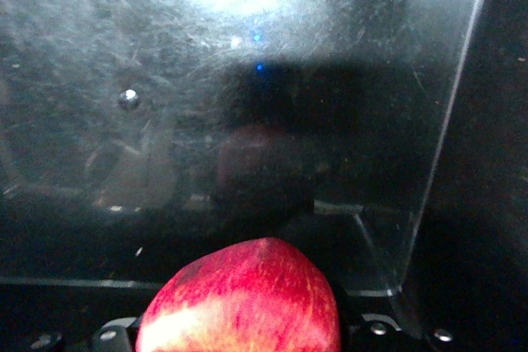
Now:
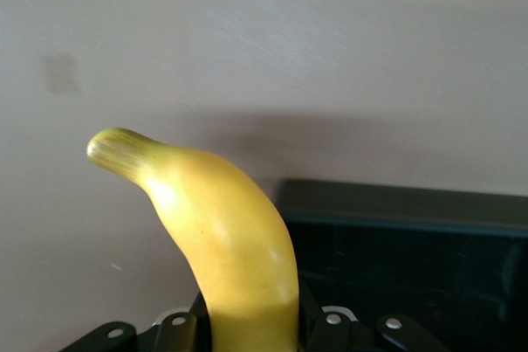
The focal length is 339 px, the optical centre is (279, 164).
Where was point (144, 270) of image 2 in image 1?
out of view
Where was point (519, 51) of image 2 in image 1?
out of view
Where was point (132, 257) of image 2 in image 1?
out of view
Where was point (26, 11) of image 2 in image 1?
out of view
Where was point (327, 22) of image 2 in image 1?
out of view
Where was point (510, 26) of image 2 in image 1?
out of view
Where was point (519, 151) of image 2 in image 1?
out of view
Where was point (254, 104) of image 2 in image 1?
out of view
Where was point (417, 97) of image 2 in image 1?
out of view
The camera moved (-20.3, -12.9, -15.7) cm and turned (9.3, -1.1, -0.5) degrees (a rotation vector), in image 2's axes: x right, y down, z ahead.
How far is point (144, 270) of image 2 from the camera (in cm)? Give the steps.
Match in image 1: out of view, so can't triangulate
Depth by eye: about 30.9 cm
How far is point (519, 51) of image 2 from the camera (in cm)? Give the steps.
Match in image 1: out of view, so can't triangulate
Depth by eye: about 26.1 cm
